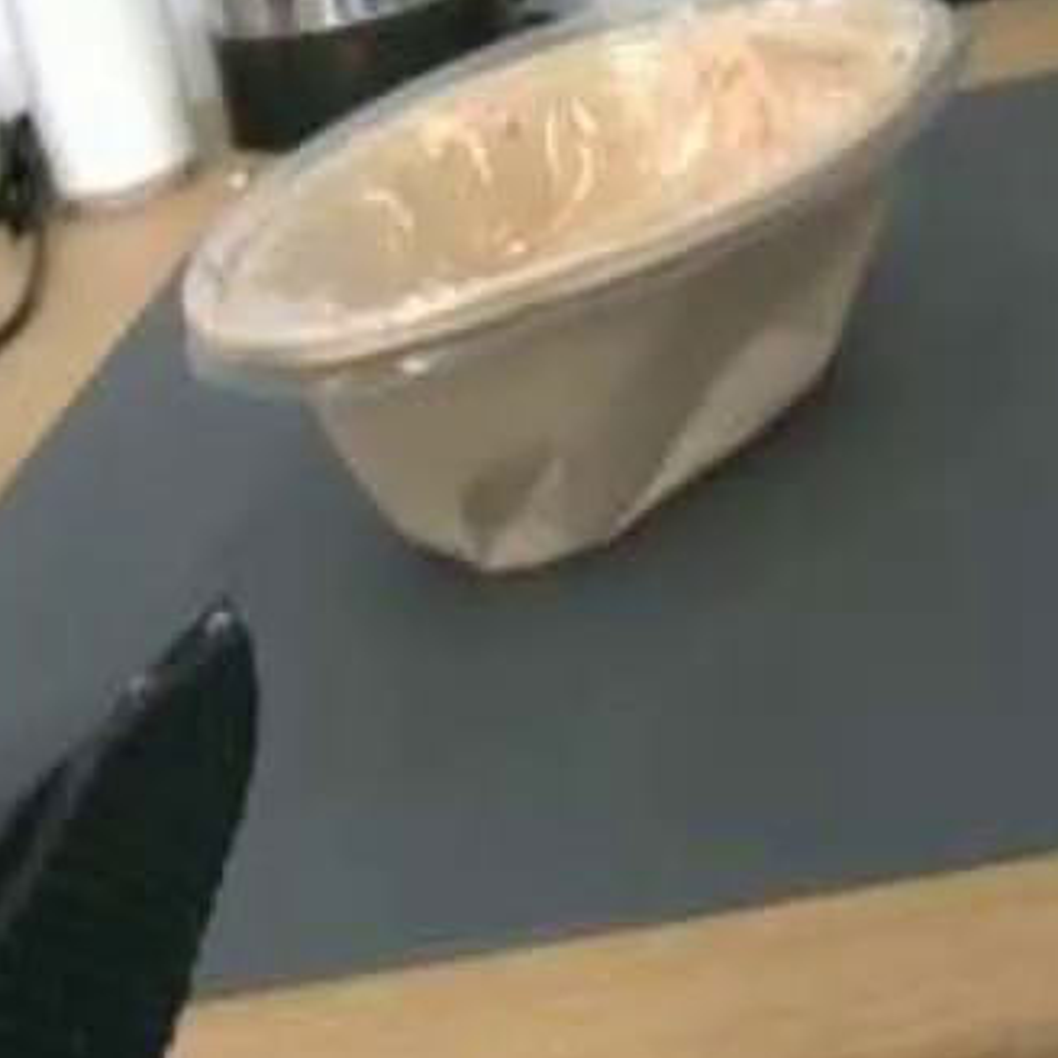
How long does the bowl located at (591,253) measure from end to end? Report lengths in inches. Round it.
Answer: It's 7 in long.
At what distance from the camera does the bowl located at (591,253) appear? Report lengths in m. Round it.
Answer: I'd estimate 0.31 m.
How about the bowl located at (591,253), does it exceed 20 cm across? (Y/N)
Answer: N.
